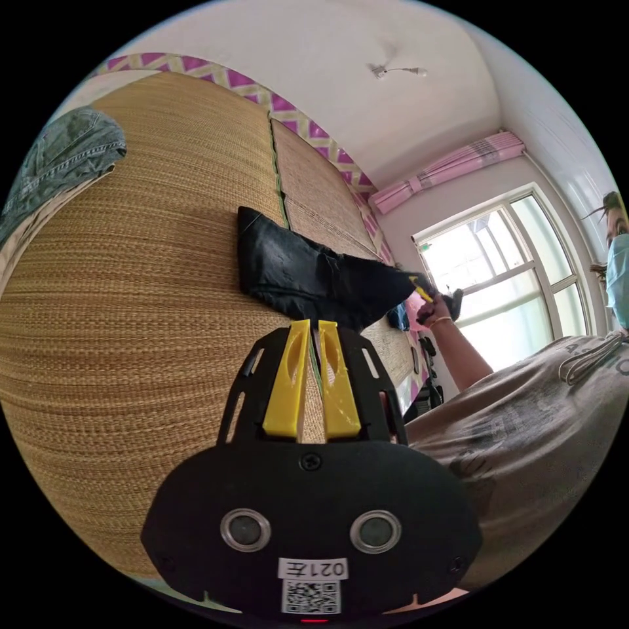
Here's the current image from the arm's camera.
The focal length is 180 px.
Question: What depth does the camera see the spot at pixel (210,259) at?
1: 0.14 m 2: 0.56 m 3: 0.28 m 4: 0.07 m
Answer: 3

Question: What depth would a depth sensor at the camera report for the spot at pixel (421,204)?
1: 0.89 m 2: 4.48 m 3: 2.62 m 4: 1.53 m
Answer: 4

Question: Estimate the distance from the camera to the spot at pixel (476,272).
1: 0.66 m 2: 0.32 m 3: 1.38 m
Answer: 3

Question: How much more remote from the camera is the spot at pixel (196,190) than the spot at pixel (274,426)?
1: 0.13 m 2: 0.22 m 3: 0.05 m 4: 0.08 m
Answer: 2

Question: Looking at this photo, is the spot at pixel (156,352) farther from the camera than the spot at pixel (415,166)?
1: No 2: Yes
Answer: 1

